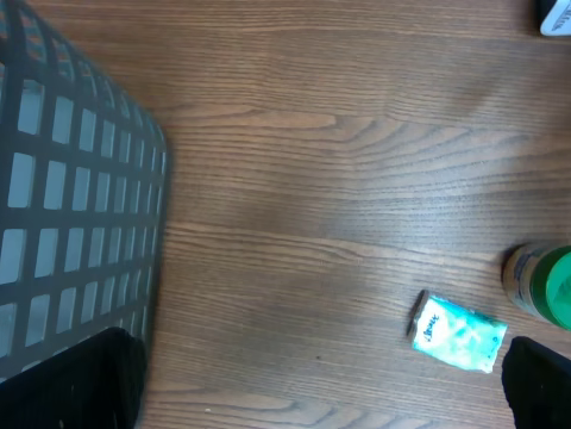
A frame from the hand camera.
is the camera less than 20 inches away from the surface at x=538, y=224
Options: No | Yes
Yes
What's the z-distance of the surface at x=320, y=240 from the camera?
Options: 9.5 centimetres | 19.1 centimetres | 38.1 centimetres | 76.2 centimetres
38.1 centimetres
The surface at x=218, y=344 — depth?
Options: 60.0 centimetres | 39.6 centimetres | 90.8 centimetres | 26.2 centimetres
39.6 centimetres
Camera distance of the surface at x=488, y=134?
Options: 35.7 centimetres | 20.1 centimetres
35.7 centimetres
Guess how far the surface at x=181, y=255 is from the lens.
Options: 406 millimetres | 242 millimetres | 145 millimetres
406 millimetres
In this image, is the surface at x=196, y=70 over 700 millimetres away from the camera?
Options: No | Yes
No
